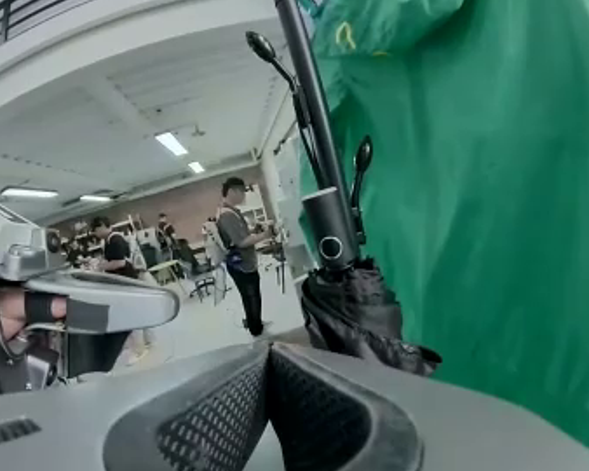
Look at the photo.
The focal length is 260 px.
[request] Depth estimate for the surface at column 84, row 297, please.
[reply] Along the camera's viewing axis, the surface at column 84, row 297 is 15.0 cm out.
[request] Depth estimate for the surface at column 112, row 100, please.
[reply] Along the camera's viewing axis, the surface at column 112, row 100 is 214.2 cm out.
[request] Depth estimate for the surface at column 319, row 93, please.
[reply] Along the camera's viewing axis, the surface at column 319, row 93 is 24.4 cm out.
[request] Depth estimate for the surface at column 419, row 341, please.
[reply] Along the camera's viewing axis, the surface at column 419, row 341 is 35.0 cm out.
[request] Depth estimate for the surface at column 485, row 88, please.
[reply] Along the camera's viewing axis, the surface at column 485, row 88 is 19.7 cm out.
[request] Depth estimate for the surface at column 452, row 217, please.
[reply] Along the camera's viewing axis, the surface at column 452, row 217 is 27.1 cm out.
